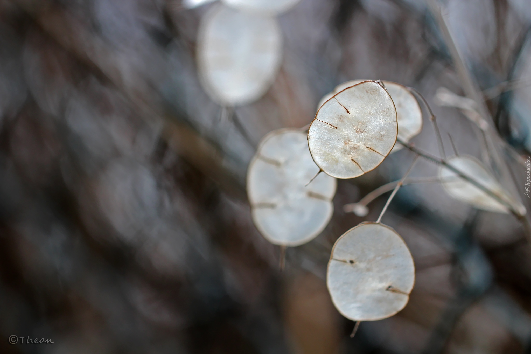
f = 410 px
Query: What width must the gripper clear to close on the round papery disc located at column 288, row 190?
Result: 3.2 cm
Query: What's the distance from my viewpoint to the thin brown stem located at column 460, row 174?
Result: 13.9 cm
